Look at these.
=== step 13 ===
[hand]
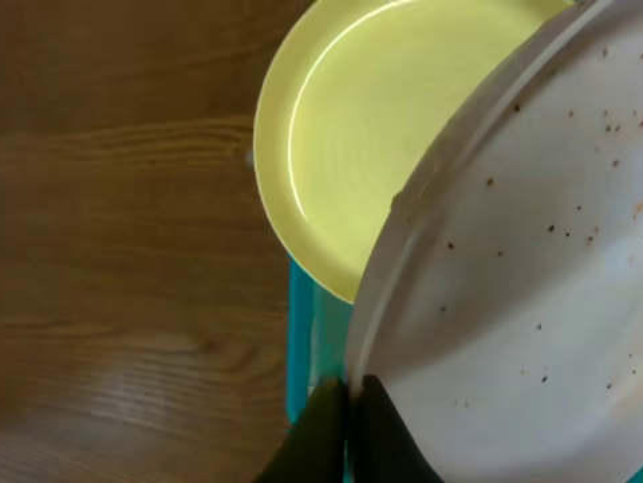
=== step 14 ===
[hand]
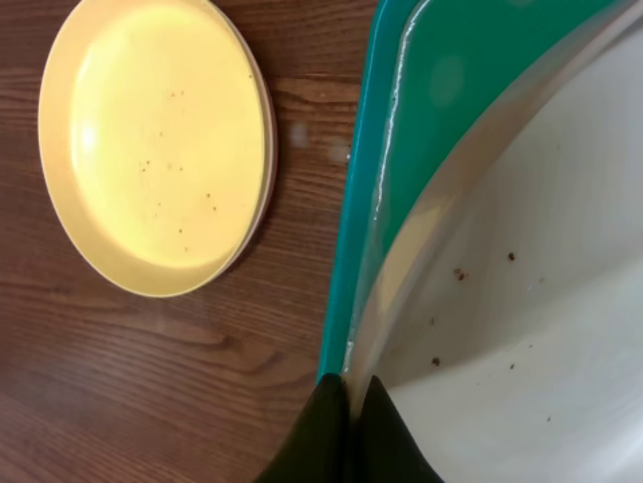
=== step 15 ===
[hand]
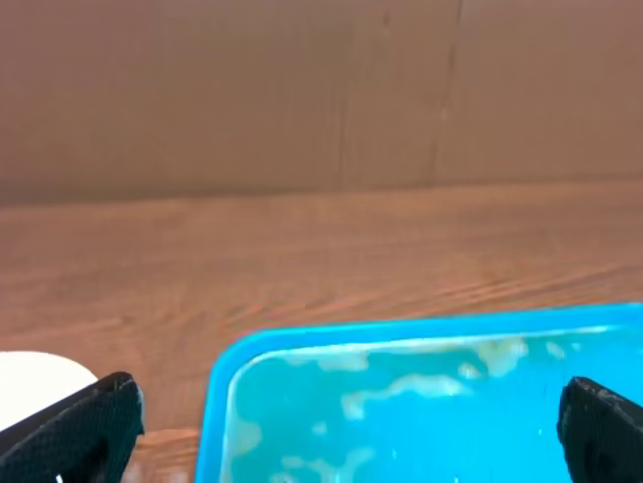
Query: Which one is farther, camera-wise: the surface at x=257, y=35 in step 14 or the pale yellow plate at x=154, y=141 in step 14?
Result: pale yellow plate at x=154, y=141 in step 14
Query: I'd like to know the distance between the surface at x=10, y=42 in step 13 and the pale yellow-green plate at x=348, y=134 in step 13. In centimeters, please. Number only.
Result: 33.7
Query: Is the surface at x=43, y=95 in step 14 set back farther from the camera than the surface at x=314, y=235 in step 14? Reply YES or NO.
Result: YES
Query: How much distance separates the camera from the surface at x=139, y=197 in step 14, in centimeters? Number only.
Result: 29.8
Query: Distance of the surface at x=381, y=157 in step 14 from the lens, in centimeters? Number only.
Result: 22.3
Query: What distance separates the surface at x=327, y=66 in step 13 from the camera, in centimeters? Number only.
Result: 25.3
